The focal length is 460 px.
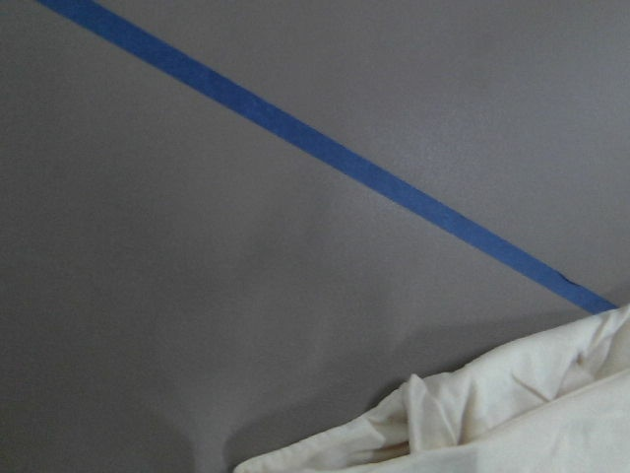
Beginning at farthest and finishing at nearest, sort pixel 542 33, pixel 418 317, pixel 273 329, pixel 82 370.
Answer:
pixel 542 33, pixel 418 317, pixel 273 329, pixel 82 370

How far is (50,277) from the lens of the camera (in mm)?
140

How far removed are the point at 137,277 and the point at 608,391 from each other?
0.660ft

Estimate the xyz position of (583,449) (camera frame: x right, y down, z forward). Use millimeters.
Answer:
(117, 92, 199)

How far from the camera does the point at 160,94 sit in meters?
0.16

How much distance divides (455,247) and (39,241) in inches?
6.00

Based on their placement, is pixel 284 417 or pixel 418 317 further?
pixel 418 317

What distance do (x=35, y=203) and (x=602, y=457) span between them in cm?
24.7

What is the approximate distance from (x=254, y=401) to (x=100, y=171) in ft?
0.30

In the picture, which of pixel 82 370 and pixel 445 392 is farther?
pixel 445 392

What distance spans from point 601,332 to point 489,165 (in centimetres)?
9.2

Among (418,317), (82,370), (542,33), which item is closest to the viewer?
(82,370)

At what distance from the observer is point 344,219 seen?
176mm

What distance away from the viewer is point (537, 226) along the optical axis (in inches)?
8.20

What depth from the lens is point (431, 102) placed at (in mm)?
198

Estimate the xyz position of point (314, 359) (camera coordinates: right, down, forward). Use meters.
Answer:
(0.000, 0.043, 0.165)

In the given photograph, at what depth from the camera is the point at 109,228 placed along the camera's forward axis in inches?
5.81

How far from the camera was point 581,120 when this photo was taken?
22.9 cm

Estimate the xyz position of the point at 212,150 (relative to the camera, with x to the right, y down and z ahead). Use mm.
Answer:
(-37, -31, 162)

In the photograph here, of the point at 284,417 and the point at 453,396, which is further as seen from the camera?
the point at 453,396

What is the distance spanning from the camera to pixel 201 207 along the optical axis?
0.16 metres

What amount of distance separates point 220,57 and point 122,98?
0.124 feet

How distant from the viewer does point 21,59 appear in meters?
0.14
